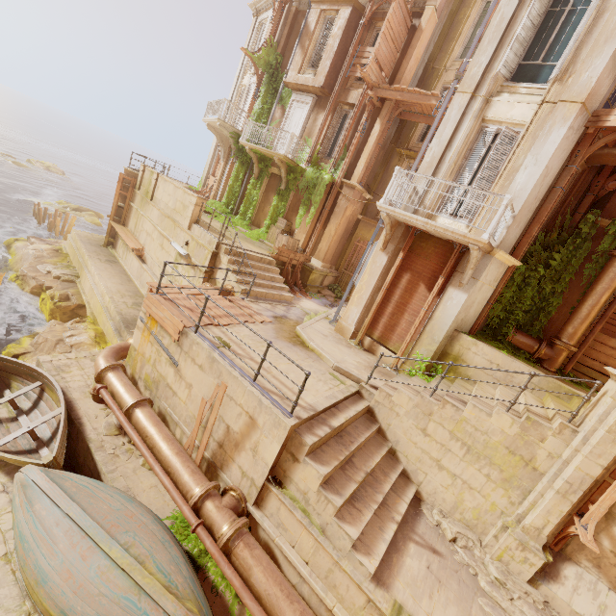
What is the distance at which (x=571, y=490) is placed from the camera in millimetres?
5621

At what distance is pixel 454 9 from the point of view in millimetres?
14336

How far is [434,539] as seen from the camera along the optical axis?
251 inches

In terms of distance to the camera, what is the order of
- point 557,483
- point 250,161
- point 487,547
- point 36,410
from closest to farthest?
point 557,483 < point 487,547 < point 36,410 < point 250,161

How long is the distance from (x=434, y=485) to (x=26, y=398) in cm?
1110

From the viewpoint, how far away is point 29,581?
186 inches

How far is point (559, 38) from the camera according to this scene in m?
8.29

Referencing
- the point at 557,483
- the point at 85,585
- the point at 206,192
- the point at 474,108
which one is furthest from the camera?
the point at 206,192

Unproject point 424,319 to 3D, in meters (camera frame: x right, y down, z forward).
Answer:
(3.73, 0.35, 9.81)

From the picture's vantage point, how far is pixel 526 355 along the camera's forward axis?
9.45 m

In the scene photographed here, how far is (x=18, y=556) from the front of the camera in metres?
4.98

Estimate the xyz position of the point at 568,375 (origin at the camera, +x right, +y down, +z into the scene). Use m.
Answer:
(7.76, 2.02, 9.18)

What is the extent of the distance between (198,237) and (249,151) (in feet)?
23.7

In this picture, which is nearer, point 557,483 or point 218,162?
point 557,483

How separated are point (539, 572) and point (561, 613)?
650 millimetres

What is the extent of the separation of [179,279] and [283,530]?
11.0 meters

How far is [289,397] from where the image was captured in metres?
6.43

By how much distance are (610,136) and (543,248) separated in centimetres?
306

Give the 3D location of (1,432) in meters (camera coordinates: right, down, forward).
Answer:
(-7.63, 3.10, 7.67)

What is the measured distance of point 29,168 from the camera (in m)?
45.0

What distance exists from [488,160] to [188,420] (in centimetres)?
1059

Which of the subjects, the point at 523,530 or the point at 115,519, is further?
the point at 523,530

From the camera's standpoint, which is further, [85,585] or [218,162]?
[218,162]
